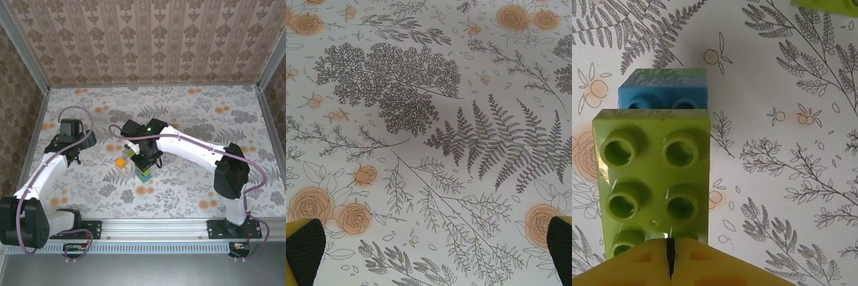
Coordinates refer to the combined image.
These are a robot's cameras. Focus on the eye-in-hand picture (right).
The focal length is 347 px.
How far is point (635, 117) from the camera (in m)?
0.094
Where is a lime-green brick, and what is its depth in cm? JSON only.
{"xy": [652, 178], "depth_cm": 9.7}
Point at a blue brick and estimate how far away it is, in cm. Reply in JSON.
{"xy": [663, 94], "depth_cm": 12.2}
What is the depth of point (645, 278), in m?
0.070
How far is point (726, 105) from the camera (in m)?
0.198
